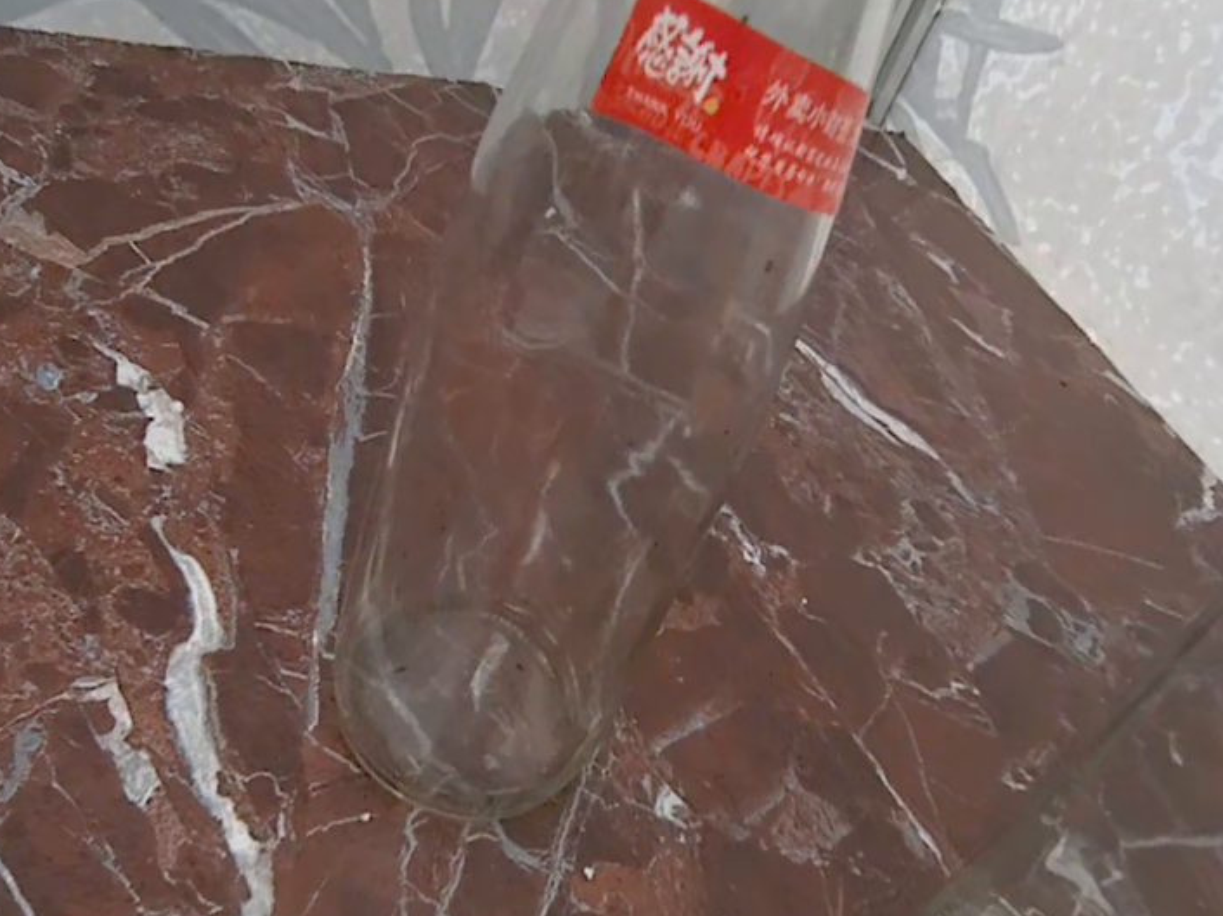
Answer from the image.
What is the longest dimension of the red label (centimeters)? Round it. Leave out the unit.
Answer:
4
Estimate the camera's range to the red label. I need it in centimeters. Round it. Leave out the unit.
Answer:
18
